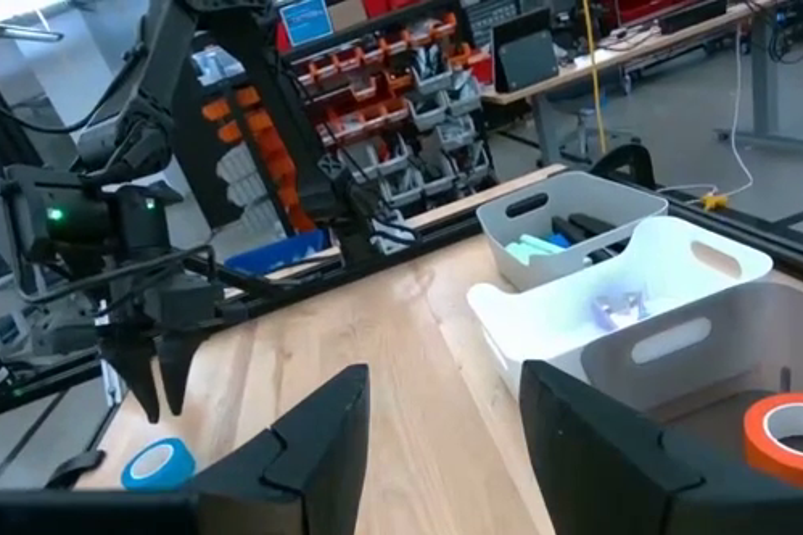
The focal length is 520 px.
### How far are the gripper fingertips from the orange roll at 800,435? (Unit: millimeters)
310 millimetres

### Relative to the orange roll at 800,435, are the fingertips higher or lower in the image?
higher

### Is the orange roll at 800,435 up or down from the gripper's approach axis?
down

